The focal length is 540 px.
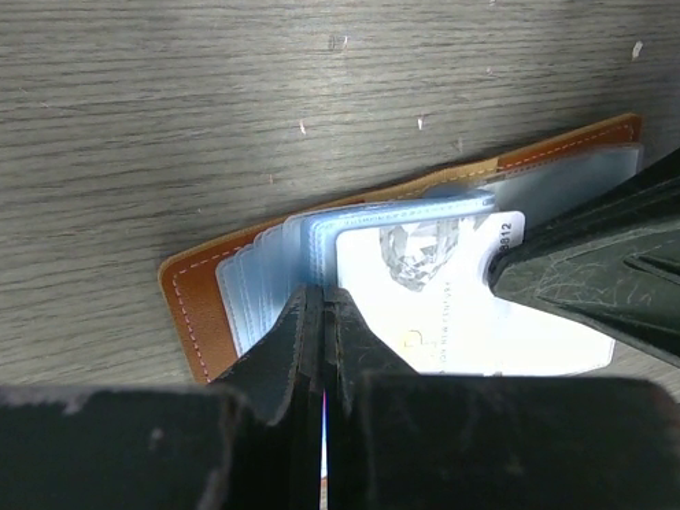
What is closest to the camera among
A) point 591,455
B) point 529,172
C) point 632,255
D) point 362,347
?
point 591,455

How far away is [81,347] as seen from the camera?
136mm

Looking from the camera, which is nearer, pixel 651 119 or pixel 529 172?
pixel 529 172

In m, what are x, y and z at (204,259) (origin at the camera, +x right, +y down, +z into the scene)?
(-0.034, 0.001, 0.137)

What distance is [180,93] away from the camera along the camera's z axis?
0.117 metres

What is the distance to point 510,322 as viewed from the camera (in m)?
0.182

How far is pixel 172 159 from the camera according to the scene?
0.123 meters

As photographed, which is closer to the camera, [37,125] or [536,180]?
[37,125]

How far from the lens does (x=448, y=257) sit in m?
0.156

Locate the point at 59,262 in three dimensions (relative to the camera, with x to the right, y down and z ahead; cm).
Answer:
(-6.5, 0.2, 12.4)

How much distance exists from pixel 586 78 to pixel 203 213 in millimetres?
123

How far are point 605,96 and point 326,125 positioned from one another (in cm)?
9.7

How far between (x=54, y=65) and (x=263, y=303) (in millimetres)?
77

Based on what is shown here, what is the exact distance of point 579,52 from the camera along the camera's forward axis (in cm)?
15.9

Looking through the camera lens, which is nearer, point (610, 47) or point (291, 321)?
point (291, 321)

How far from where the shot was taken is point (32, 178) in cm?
11.3

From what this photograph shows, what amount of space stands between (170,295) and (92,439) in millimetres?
109

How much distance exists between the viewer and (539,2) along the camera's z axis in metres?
0.145

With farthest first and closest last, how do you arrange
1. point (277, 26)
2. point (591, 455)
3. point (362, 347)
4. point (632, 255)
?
point (632, 255) → point (277, 26) → point (362, 347) → point (591, 455)

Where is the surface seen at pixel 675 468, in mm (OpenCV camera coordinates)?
(19, 12, 32)

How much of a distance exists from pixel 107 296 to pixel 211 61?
63mm

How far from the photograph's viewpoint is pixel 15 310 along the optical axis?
0.408 ft
